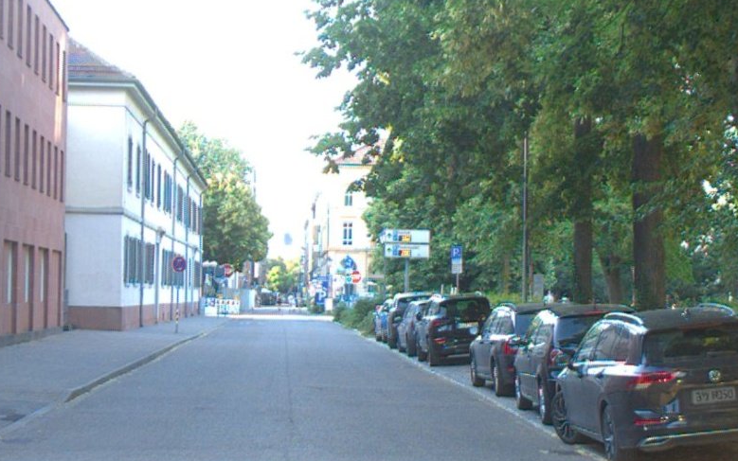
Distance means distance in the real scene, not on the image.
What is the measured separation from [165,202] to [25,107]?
30.3m

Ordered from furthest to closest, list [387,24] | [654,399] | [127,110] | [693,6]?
[127,110] → [387,24] → [693,6] → [654,399]

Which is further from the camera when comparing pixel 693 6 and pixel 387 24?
pixel 387 24

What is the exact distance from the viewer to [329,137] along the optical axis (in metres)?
35.7

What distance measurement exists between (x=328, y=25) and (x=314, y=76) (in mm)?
1162

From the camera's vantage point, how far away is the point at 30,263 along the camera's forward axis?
139 feet

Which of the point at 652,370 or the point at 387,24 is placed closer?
the point at 652,370

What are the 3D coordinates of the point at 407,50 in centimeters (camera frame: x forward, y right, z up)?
(3342, 83, 372)

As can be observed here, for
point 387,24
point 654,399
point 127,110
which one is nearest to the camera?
point 654,399

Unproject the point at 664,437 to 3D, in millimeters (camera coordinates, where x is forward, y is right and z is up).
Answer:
(14395, 2771, -1860)

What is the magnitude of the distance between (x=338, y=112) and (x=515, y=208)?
11.2m

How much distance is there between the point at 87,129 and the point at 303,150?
65.9ft

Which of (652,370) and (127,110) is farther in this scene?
(127,110)

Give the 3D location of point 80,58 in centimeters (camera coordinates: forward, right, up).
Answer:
(5432, -1028, 583)

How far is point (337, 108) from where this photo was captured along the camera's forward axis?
1412 inches

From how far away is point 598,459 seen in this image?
16.0 meters

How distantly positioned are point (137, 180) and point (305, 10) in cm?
2607

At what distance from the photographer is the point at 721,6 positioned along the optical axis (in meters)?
20.1

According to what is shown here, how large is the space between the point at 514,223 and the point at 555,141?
14.5 ft

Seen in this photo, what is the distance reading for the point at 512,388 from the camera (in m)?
25.4

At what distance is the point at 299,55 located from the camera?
32660mm

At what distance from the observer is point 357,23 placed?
98.8 ft

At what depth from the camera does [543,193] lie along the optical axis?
47263 millimetres
